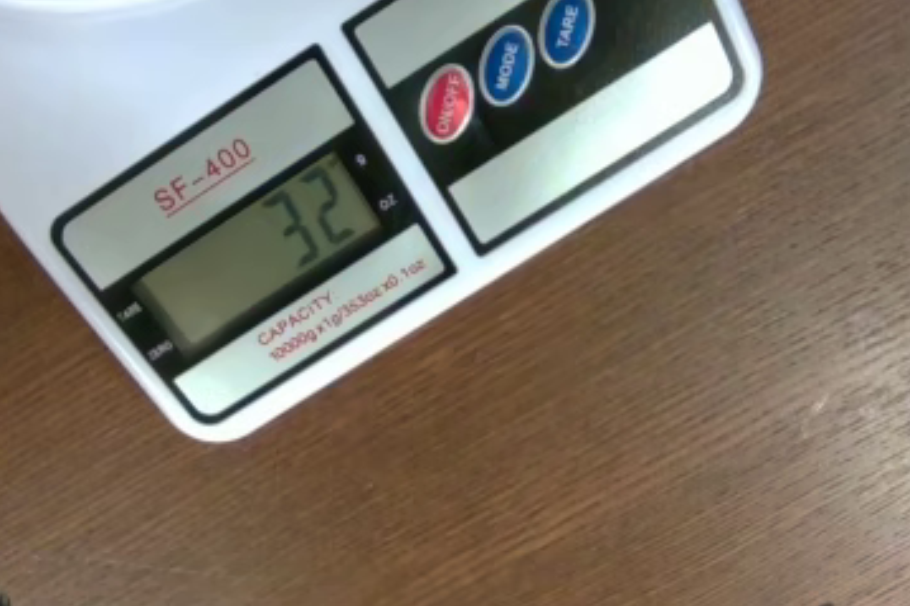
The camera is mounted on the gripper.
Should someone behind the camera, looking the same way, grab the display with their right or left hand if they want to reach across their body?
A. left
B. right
B
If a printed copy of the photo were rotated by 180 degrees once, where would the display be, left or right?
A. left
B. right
B
